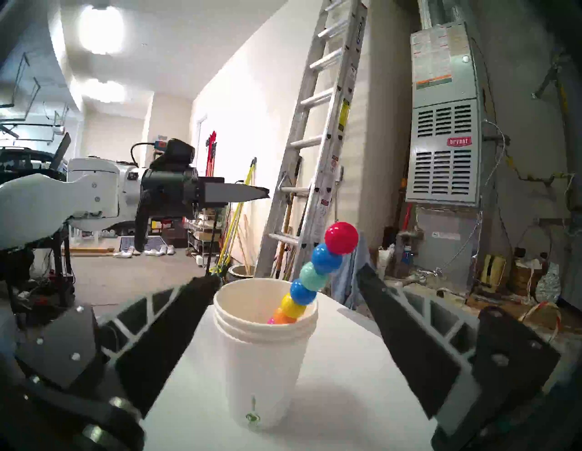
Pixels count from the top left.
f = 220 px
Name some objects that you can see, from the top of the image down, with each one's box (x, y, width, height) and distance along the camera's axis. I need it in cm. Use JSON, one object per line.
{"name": "aluminum ladder", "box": [255, 0, 112, 280], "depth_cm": 143.7}
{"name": "ceiling light", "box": [83, 78, 42, 25], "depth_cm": 430.1}
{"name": "blue cloth", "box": [331, 230, 43, 80], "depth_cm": 104.5}
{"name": "white plastic cup", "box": [214, 278, 104, 151], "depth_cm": 14.9}

